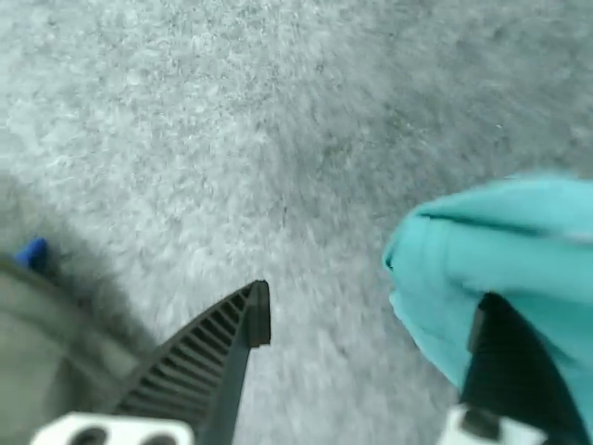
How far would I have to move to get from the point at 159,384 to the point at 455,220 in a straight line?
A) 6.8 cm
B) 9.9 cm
B)
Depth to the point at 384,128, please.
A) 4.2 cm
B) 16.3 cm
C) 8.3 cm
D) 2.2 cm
B)
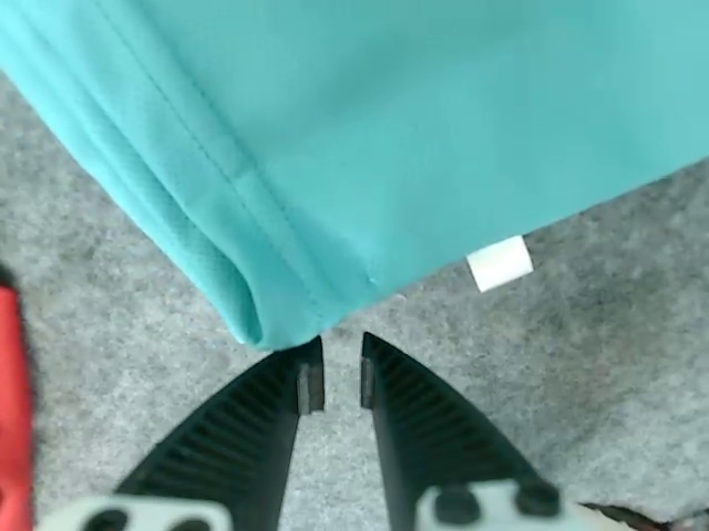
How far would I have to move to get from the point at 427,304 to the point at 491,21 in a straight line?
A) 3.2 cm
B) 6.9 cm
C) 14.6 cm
B)
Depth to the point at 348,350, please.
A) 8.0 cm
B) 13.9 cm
B)
